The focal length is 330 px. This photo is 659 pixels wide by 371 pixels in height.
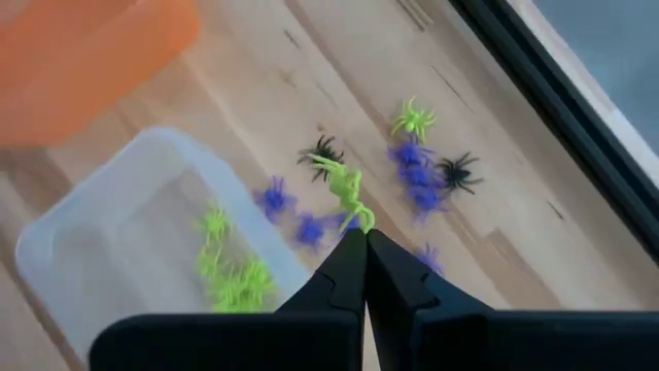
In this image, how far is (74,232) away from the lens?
23.3cm

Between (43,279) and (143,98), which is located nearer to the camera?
(43,279)

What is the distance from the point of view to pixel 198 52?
0.26 metres

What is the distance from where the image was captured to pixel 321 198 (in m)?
0.25

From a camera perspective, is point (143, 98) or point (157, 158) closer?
point (157, 158)

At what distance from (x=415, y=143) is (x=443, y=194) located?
0.04 m

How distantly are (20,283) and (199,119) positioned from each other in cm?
20.1

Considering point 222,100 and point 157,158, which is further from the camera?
point 222,100

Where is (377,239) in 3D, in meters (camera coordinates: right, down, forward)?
(0.012, 0.015, 0.094)

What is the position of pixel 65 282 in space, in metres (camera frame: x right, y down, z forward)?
(-0.218, 0.078, 0.266)

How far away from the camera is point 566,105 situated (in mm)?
224

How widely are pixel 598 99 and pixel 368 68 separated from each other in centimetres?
15.7

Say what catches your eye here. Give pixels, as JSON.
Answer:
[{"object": "lime green spider", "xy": [343, 186]}]

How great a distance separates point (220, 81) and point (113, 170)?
101 mm

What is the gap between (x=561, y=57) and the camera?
222mm

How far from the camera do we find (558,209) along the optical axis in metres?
0.23

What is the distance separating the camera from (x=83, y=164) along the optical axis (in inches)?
10.49

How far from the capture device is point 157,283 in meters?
0.26
